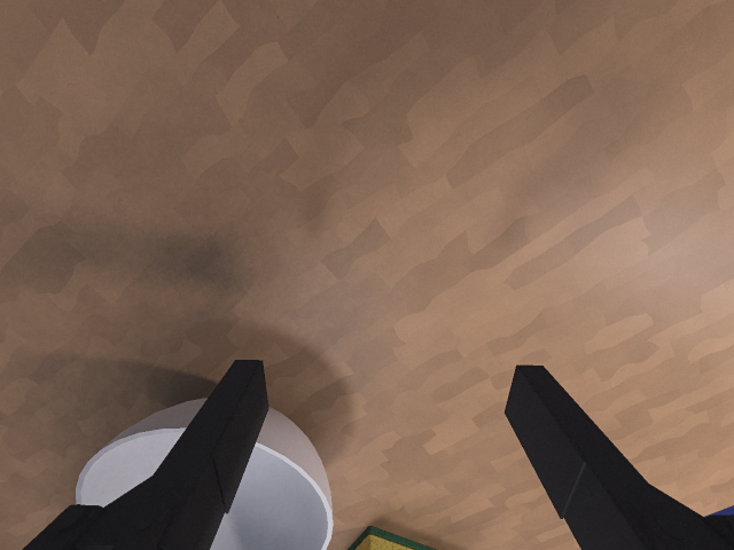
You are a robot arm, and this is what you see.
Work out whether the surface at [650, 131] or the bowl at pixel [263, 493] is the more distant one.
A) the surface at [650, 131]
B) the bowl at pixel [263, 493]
B

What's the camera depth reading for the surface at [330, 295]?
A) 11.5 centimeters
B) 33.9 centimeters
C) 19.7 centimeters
C

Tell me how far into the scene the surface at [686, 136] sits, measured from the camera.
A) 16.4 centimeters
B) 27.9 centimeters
A

